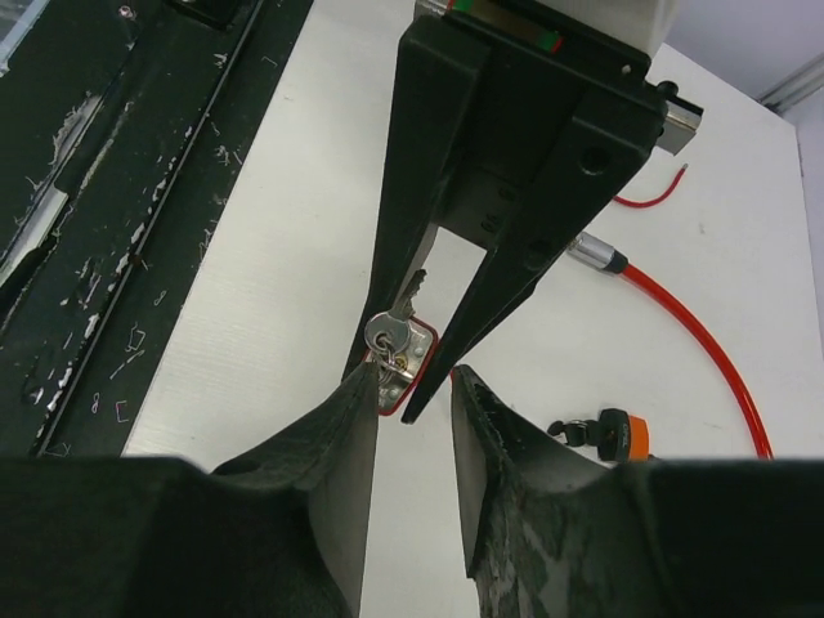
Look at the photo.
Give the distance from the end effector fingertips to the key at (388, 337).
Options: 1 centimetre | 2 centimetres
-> 2 centimetres
